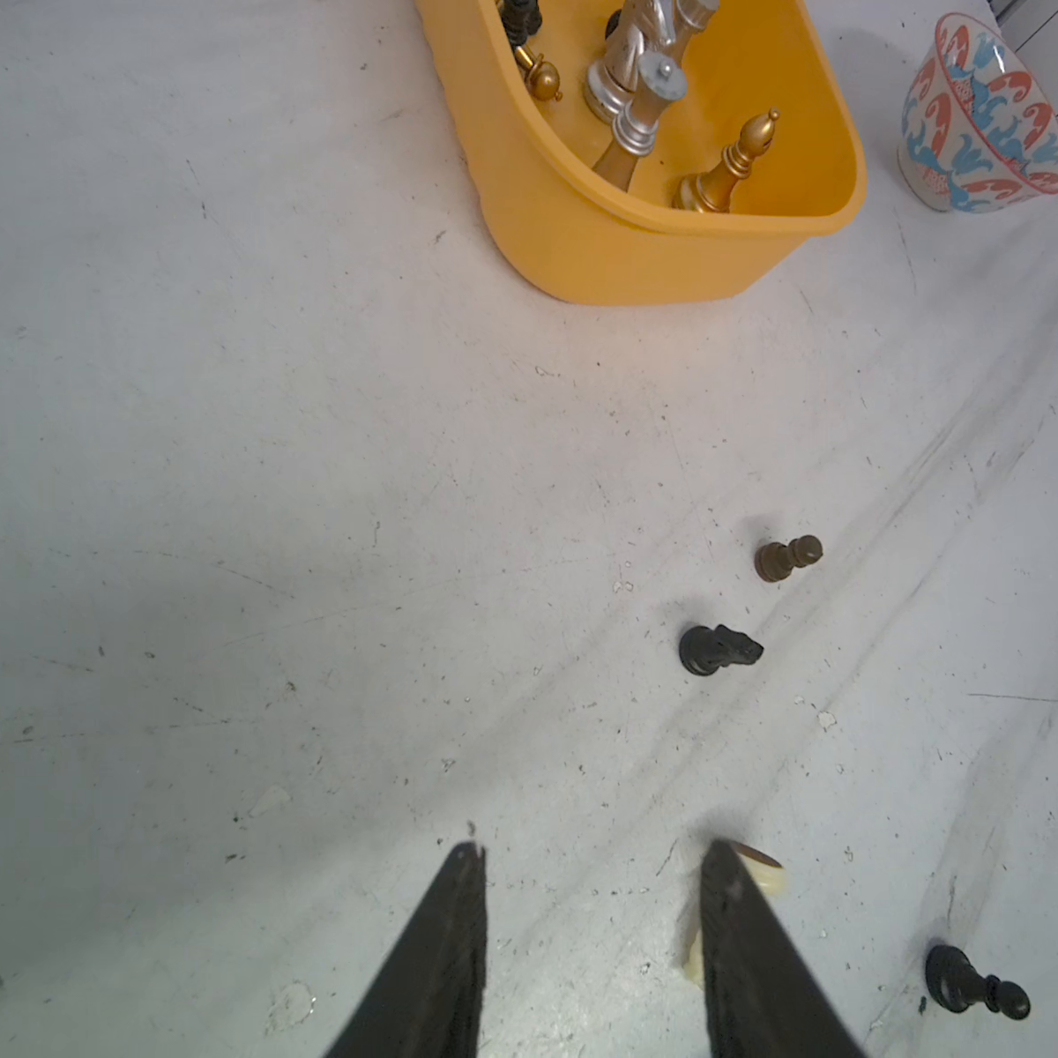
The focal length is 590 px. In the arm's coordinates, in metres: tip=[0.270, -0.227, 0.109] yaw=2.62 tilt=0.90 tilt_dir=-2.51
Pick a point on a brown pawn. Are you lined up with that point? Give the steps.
Brown pawn: pixel (777, 556)
Spot straight below the gripper: (437, 813)
Gap right in the image: about 0.129 m
Gap up in the image: about 0.086 m
Image right, in the arm's axes = (cos(yaw), sin(yaw)) = (cos(2.62), sin(2.62)) = (-0.867, 0.498)
Image up, in the arm's axes = (-sin(yaw), cos(yaw)) = (-0.498, -0.867)
Move = gap right * image right + gap up * image up = 0.129 * (-0.867, 0.498) + 0.086 * (-0.498, -0.867) = (-0.155, -0.010) m
New position = tip + move = (0.270, -0.227) + (-0.155, -0.010) = (0.115, -0.237) m
Distance to move = sqrt((-0.155)^2 + (-0.010)^2) = 0.155 m
Lined up (within 0.02 m)? 0.155 >= 0.02, so no
